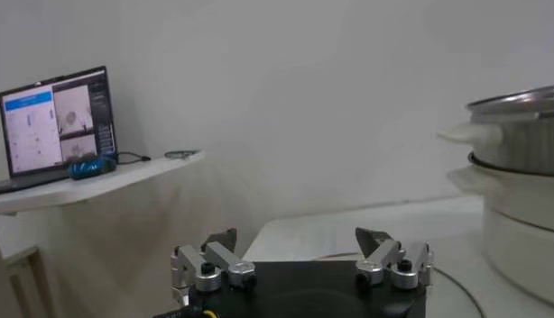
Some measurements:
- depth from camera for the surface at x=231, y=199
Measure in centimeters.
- 81 centimeters
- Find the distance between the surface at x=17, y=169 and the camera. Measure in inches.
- 32 inches
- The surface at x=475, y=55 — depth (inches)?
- 24 inches
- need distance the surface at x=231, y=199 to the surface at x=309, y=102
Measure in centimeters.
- 33 centimeters
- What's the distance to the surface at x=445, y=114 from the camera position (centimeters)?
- 65 centimeters
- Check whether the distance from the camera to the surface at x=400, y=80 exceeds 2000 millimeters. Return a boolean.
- false
